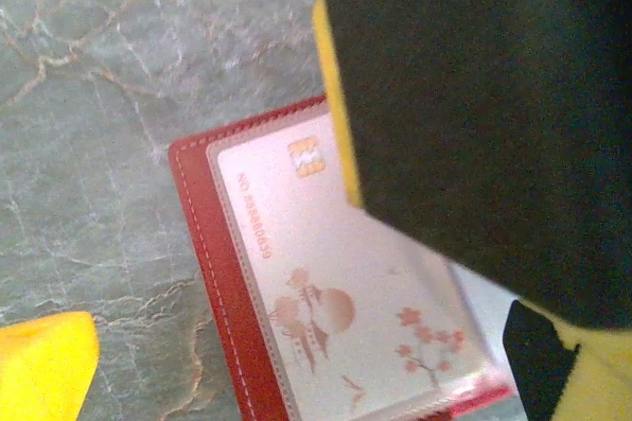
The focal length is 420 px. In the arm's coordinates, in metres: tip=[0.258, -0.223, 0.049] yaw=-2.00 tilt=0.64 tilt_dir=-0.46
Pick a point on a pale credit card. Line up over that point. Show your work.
Pale credit card: at (366, 322)
Spot straight below the gripper: (298, 305)
Offset right in the picture ~ 0.020 m
Offset up in the picture ~ -0.004 m
Picture right, in the arm's axes = (cos(yaw), sin(yaw)) = (cos(-2.00), sin(-2.00)) = (-0.416, -0.909)
Picture up, in the arm's axes = (-sin(yaw), cos(yaw)) = (0.909, -0.416)
Move = offset right * picture right + offset up * picture up = 0.020 * (-0.416, -0.909) + (-0.004) * (0.909, -0.416) = (-0.012, -0.017) m
Target = tip + move = (0.258, -0.223) + (-0.012, -0.017) = (0.246, -0.240) m
Length of the move = sqrt((-0.012)**2 + (-0.017)**2) = 0.021 m
Lined up before moving (within 0.02 m)? 0.021 >= 0.02, so no
